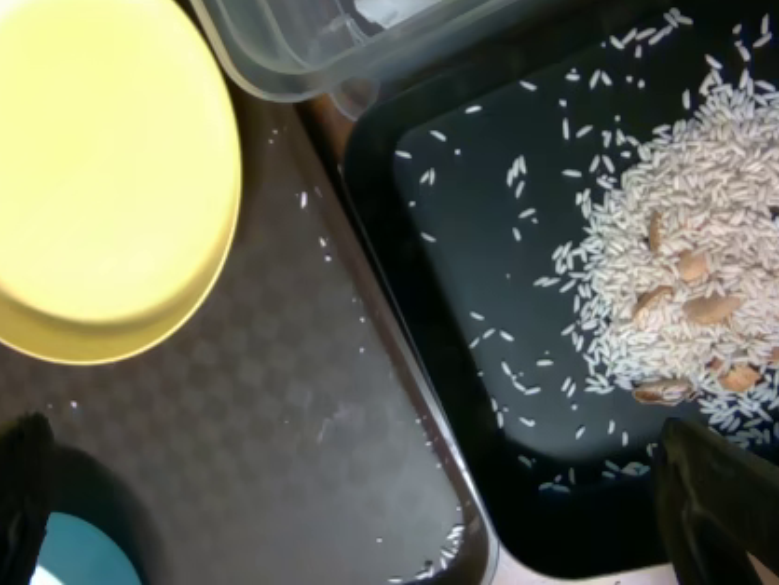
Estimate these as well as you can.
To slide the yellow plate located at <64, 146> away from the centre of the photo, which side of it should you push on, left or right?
right
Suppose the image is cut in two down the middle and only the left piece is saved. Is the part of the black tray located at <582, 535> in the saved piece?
no
